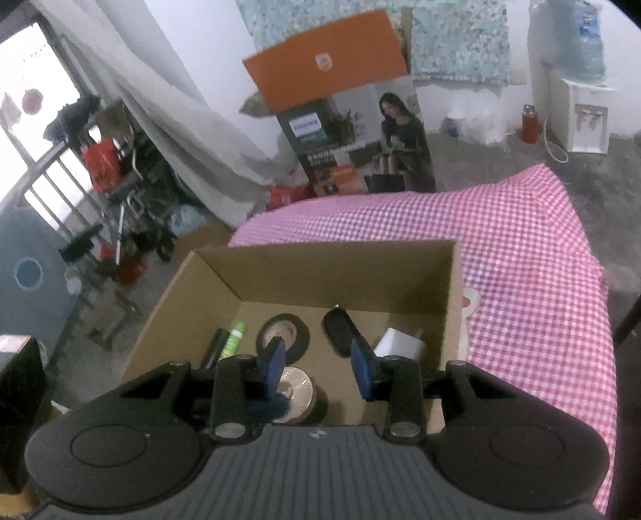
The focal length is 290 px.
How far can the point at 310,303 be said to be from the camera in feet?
1.176

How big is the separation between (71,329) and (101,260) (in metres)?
0.743

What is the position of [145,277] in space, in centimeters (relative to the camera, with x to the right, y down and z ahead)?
(-104.2, 2.5, 159.9)

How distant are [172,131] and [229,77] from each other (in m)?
0.363

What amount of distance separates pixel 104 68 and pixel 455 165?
1477mm

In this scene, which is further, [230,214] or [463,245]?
[230,214]

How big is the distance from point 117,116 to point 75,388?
1.932m

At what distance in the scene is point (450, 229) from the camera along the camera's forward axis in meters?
0.352

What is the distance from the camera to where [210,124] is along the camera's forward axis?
1012 mm

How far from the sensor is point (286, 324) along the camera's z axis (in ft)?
1.140

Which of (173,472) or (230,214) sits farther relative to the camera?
(230,214)

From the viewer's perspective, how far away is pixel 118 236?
4.174 ft

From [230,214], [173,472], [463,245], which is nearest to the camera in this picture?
[173,472]

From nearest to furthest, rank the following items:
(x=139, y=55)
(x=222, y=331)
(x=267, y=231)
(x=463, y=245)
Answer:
(x=463, y=245) → (x=222, y=331) → (x=267, y=231) → (x=139, y=55)

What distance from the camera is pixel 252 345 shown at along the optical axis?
0.365 meters

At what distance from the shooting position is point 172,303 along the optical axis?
1.067 ft

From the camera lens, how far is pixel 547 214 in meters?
0.292

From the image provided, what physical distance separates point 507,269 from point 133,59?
50.16 inches

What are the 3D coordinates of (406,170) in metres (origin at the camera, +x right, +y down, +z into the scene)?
(0.291, -0.339, 0.914)

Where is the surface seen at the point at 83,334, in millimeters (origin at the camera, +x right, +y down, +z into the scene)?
(-1603, 419, 1548)

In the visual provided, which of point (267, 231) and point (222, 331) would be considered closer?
point (222, 331)

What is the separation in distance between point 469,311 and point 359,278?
0.403ft

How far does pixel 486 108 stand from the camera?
3.719 feet
